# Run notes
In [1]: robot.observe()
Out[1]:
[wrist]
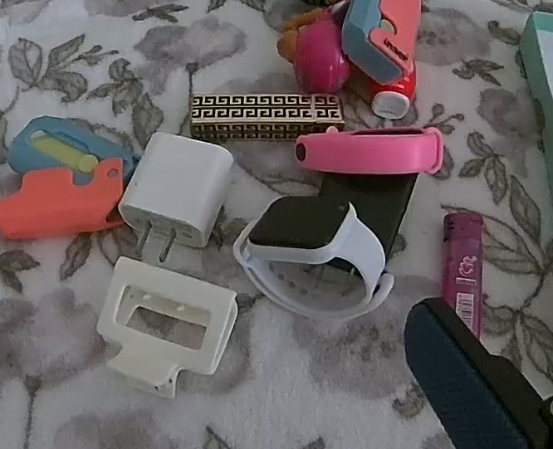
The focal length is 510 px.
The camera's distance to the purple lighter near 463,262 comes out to two hundred twenty-six millimetres.
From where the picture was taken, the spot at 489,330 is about two hundred twenty-two millimetres away.
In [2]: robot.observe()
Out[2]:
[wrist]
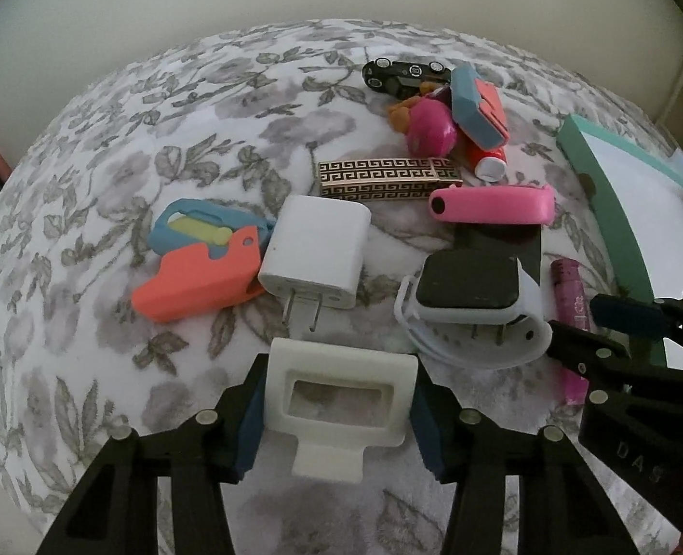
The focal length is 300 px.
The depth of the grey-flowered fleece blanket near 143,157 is one hundred ninety-seven millimetres.
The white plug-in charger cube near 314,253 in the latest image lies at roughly one hundred twenty millimetres from the camera.
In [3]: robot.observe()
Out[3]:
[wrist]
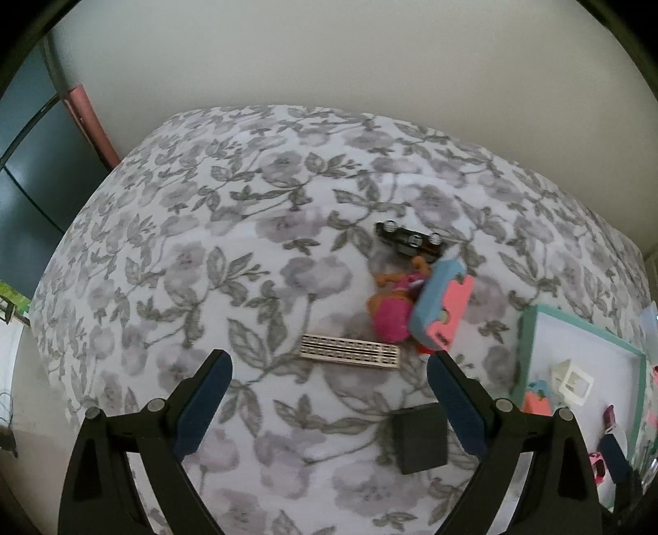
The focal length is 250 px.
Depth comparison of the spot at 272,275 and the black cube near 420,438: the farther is the spot at 272,275.
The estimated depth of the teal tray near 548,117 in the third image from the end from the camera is two hundred fifty-four millimetres.
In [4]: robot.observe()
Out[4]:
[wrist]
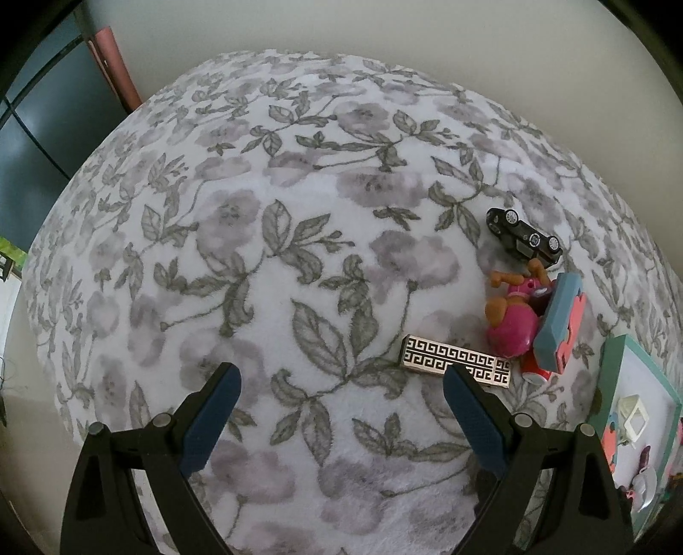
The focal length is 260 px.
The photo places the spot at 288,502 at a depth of one hundred thirty-four millimetres.
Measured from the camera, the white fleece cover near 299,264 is one hundred eighty-nine millimetres away.
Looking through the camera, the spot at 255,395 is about one hundred sixty millimetres away.
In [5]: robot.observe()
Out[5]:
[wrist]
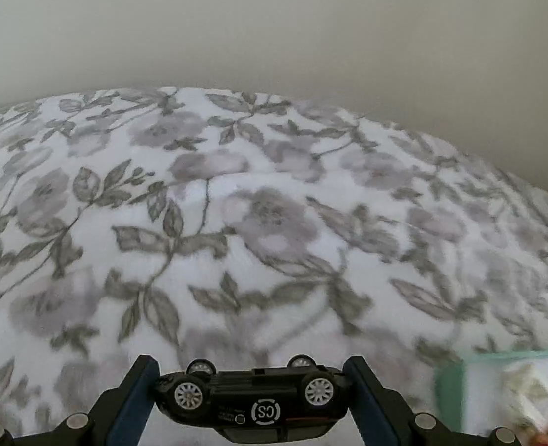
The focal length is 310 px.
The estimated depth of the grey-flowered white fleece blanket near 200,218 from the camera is two hundred nineteen millimetres.
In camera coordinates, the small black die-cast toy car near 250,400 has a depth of eighty-six millimetres.
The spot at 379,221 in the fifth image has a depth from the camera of two hundred thirty-nine millimetres.
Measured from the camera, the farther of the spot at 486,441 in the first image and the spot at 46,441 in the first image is the spot at 46,441 in the first image.
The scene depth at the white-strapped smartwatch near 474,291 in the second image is ninety millimetres.
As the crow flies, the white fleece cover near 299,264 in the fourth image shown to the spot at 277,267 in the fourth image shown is seventeen millimetres.
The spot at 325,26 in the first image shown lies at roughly two hundred fifty-seven millimetres from the camera.
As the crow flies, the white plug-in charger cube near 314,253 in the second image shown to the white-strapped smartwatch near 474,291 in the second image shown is sixty-three millimetres.
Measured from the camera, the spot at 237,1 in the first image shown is three hundred twenty-one millimetres away.
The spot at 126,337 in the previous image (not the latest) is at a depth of one hundred seventy-three millimetres.
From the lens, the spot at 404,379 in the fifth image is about one hundred sixty-six millimetres away.
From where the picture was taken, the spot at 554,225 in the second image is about one hundred fifty-five millimetres away.
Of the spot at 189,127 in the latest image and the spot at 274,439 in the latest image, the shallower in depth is the spot at 274,439 in the latest image.
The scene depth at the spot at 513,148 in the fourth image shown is two hundred thirty-one millimetres.
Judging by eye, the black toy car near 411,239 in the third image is two hundred twenty-two millimetres from the camera.
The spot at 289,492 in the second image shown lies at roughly ninety-nine millimetres from the camera.
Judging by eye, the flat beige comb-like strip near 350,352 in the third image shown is one hundred ninety-five millimetres from the camera.
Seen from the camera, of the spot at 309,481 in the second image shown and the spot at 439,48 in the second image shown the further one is the spot at 439,48 in the second image shown.
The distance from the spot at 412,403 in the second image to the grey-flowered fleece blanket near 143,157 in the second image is two hundred sixty-four millimetres.
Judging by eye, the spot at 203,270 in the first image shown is two hundred thirty-three millimetres from the camera.
